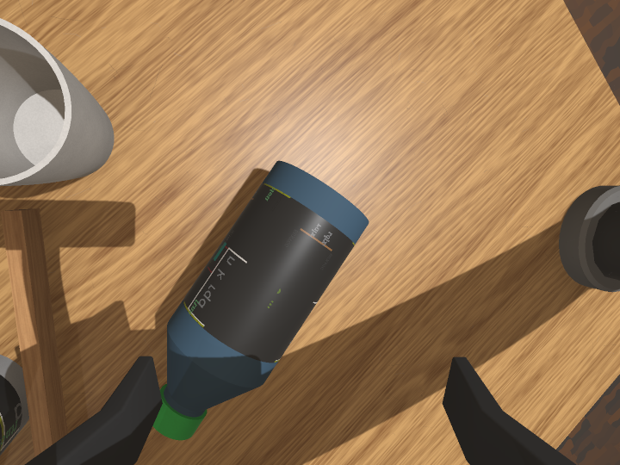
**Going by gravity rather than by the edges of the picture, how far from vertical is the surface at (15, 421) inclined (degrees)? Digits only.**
1

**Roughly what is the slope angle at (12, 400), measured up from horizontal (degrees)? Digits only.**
90

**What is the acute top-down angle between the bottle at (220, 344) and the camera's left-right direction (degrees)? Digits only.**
55

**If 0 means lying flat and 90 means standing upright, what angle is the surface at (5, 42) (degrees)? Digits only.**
88

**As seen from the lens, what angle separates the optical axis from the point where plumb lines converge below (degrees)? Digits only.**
16

